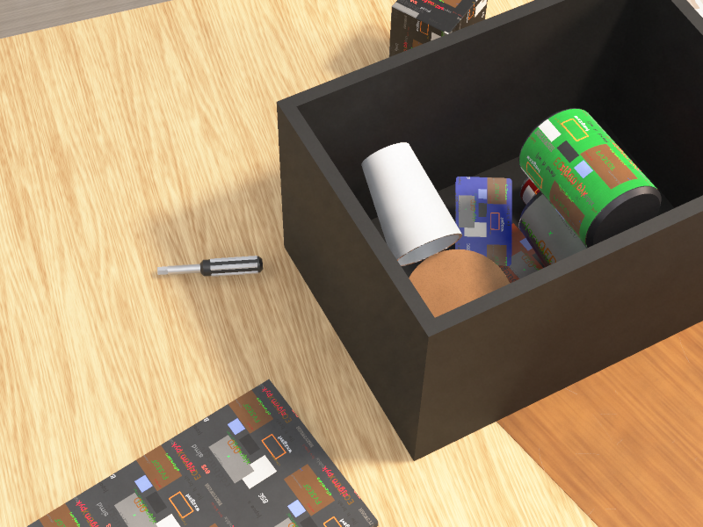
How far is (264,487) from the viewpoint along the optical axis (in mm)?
1178

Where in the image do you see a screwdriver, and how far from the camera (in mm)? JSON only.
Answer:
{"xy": [218, 267], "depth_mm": 1296}

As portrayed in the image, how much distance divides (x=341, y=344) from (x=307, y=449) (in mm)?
117

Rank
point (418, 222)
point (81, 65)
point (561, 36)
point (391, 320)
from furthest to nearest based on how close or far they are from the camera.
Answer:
point (81, 65), point (561, 36), point (418, 222), point (391, 320)

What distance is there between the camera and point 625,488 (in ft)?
3.908

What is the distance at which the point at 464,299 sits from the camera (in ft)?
4.004

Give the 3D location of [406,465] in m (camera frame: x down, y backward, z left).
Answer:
(0.179, -1.202, -0.049)

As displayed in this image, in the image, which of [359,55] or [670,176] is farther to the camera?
[359,55]

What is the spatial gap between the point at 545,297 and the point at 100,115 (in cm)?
57.4

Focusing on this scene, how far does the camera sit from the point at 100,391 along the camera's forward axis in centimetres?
123.9

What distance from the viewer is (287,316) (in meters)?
1.285

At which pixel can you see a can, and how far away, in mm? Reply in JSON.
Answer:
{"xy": [587, 176], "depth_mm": 1101}

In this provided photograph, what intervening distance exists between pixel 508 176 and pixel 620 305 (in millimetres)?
261

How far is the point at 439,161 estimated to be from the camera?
1.321m

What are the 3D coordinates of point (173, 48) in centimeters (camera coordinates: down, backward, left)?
(-23.4, -147.1, 19.4)

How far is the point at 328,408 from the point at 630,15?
0.470 meters

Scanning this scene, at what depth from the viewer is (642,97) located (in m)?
1.326

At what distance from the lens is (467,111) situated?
4.185 feet

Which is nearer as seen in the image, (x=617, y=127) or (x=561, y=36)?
(x=561, y=36)
